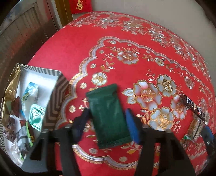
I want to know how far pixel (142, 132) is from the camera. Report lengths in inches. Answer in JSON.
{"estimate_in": 2.7}
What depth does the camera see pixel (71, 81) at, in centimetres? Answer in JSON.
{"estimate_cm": 14.5}
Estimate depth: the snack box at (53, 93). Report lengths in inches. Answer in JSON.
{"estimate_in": 3.9}
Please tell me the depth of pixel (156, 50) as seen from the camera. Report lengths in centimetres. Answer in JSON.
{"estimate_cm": 18.4}
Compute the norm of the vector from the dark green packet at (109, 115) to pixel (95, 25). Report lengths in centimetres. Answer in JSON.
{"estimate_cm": 29.3}
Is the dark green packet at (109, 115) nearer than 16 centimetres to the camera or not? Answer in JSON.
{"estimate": true}
